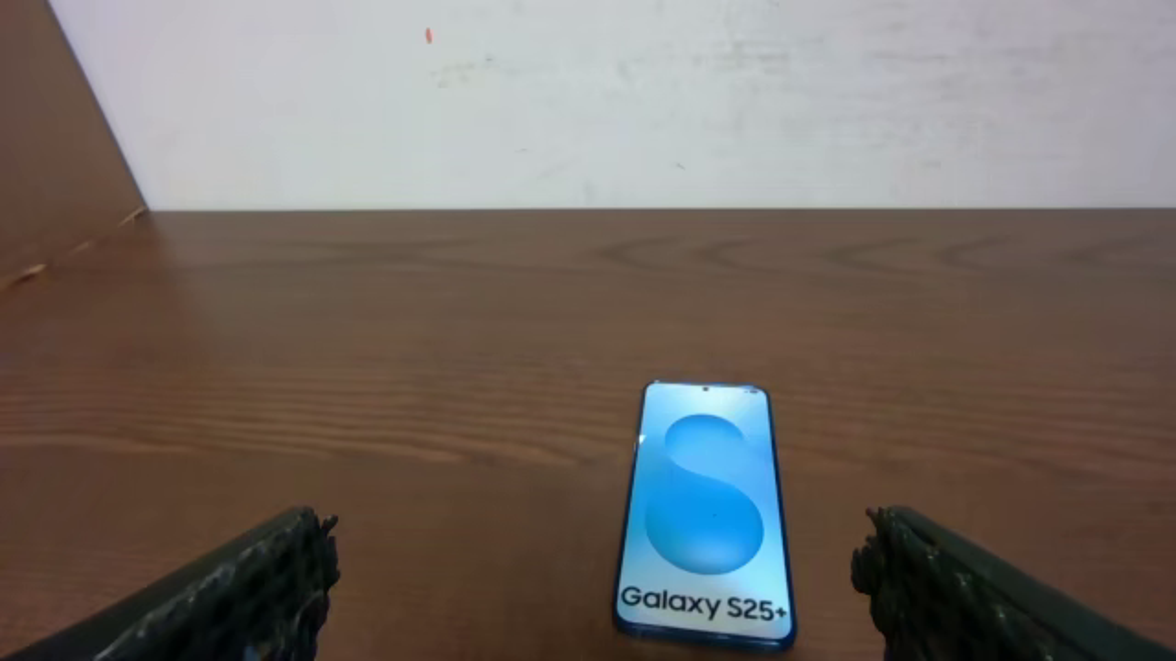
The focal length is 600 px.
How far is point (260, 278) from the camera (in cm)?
51.4
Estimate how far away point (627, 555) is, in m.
0.27
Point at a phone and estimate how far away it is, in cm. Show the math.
Pixel: (704, 568)
Edges: (628, 513), (784, 518)
Size in pixels = √((784 - 628)² + (518 - 513)²) = 156 px
True size ≈ 7.3 cm
Distance = focal length × true size / size in pixels = 600 × 7.3 / 156 = 28.1 cm
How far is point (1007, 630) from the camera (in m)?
0.06
